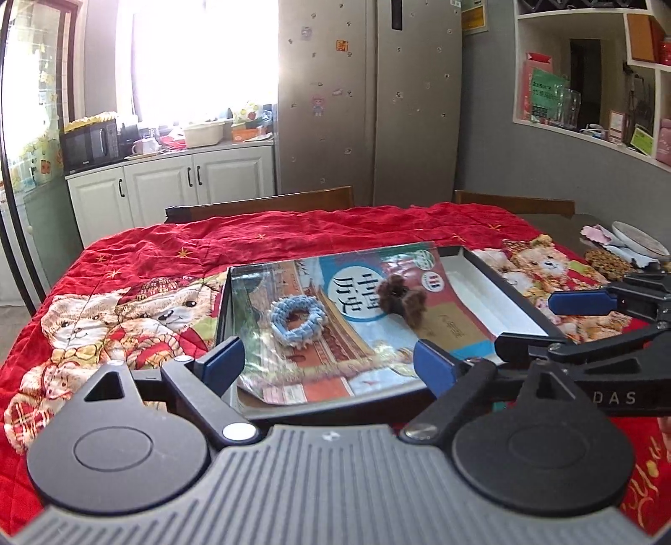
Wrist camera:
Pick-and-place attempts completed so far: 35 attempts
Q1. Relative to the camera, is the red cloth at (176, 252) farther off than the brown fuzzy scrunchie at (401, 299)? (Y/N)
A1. Y.

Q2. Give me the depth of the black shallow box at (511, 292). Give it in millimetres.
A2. Looks like 321mm.

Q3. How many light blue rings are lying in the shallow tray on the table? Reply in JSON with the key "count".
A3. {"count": 1}

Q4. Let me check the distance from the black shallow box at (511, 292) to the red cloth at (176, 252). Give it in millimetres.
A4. It comes to 482mm.

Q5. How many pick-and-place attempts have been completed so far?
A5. So far, 35 attempts have been completed.

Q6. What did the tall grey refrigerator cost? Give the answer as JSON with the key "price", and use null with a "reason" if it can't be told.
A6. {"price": null, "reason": "The photo doesn't show what it cost."}

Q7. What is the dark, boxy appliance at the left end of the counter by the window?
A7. A microwave oven

